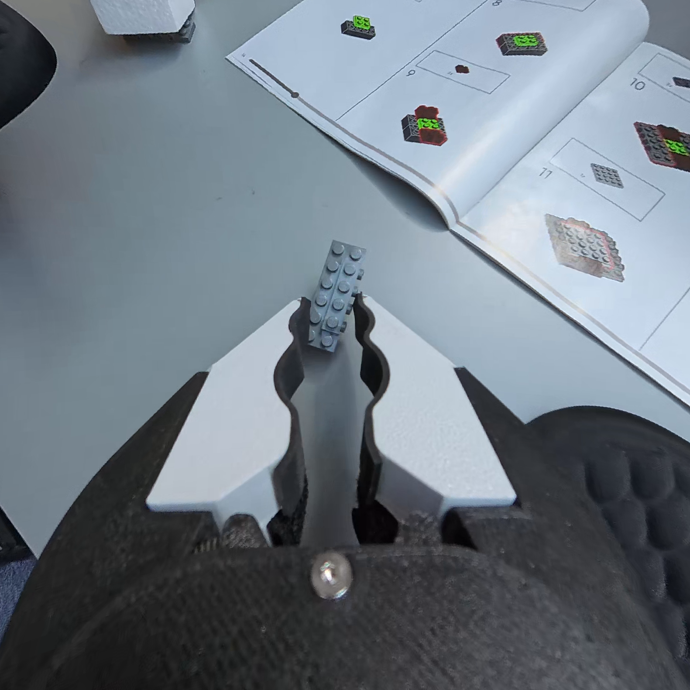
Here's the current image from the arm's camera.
- Find the distance between the surface at (260, 497) and the camera. In inches, please. Format: JSON
- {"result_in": 2.7}
- Estimate the camera's range to the surface at (351, 175). In inches, please. Format: JSON
- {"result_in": 7.7}
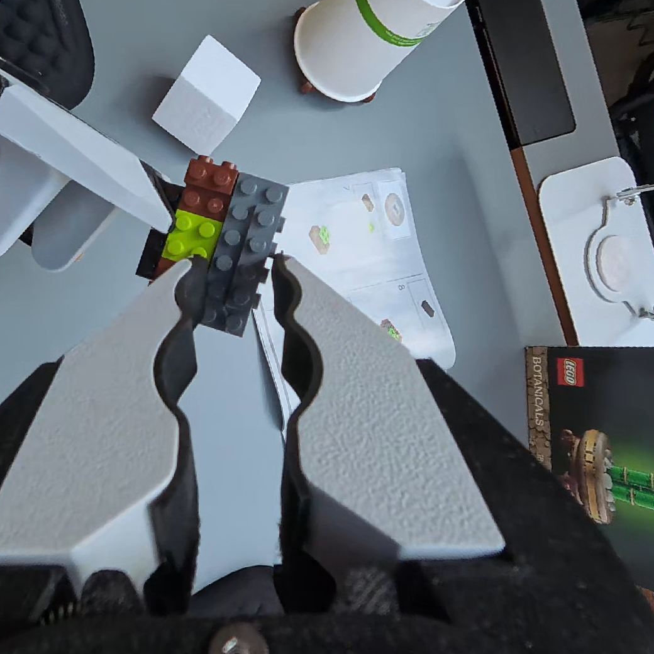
- Find the distance between the surface at (495, 261) and the camera. In inches, please. Format: JSON
- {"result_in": 21.1}
- Estimate the camera's range to the surface at (60, 56). In inches, please. Format: JSON
- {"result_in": 11.9}
